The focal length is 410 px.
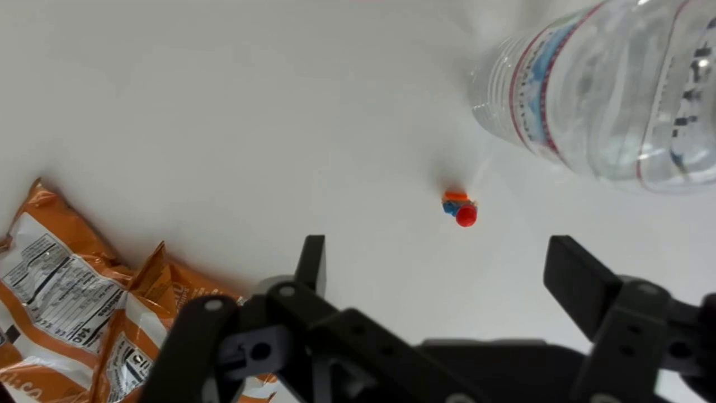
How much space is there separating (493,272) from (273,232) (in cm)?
16.5

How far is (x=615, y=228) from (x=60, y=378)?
416 mm

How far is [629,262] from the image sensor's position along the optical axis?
0.973ft

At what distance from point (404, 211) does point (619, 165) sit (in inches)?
7.19

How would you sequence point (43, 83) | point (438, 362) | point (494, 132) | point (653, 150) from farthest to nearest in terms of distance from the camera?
point (43, 83), point (494, 132), point (653, 150), point (438, 362)

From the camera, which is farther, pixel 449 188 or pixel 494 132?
pixel 449 188

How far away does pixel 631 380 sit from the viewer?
7.4cm

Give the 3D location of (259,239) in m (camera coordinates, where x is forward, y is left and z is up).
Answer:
(0.305, 0.075, -0.026)

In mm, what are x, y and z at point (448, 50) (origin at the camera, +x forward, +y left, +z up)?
(259, -55, 97)

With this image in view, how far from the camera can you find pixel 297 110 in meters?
0.275

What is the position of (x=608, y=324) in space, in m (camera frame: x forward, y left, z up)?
(0.093, -0.056, -0.027)

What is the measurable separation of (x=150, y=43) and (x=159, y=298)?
17.2 centimetres

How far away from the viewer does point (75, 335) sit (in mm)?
298

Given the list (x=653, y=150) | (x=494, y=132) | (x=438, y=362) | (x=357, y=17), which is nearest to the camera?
(x=438, y=362)

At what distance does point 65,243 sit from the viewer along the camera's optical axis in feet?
0.956

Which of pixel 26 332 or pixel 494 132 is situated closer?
pixel 494 132

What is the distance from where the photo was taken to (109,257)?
0.301 m

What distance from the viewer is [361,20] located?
0.841ft

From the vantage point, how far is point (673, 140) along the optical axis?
102 millimetres

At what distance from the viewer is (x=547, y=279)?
0.160m

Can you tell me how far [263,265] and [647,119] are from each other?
0.861 feet

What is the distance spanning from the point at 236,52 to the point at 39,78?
0.136 meters

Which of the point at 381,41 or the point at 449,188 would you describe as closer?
the point at 381,41
